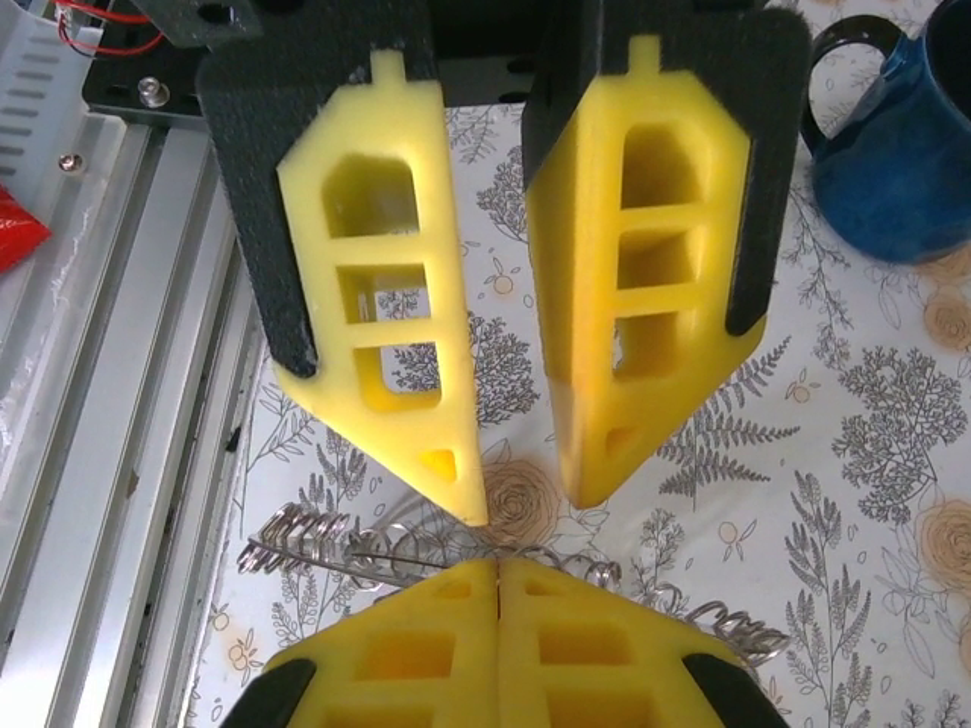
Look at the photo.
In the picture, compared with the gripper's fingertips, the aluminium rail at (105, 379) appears higher.
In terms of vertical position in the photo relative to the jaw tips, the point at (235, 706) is further down.
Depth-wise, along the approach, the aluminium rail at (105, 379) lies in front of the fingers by 15 centimeters.
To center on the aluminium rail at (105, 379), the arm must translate left.
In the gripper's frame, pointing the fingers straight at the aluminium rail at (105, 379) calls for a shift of 16 centimeters to the left and 4 centimeters down.
